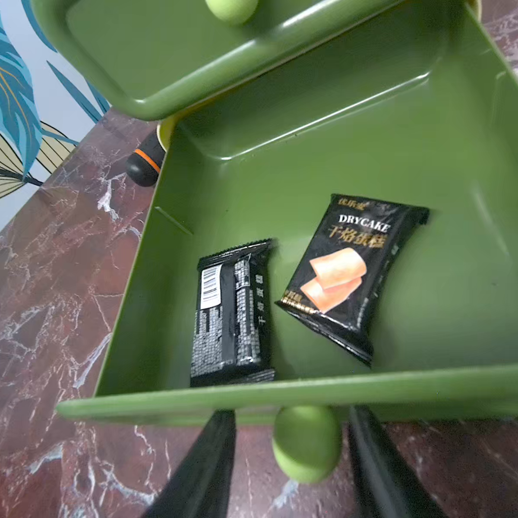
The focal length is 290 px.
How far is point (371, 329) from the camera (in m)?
0.14
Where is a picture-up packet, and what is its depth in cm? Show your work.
Pixel: (349, 273)
Endpoints: (322, 334), (376, 199)
Size in the image = sqrt((376 - 322)^2 + (334 - 199)^2) = 145 px
Real size: about 7.1 cm
Distance = focal length * real size / size in the image = 290 * 7.1 / 145 = 14.2 cm
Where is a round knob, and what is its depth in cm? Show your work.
Pixel: (304, 443)
Endpoints: (273, 445), (341, 445)
Size in the image = 341 - 273 = 68 px
Real size: about 2.2 cm
Distance = focal length * real size / size in the image = 290 * 2.2 / 68 = 9.4 cm
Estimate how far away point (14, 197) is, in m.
0.50
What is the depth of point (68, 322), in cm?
25.8
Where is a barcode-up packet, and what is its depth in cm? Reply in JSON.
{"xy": [231, 314], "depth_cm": 16.1}
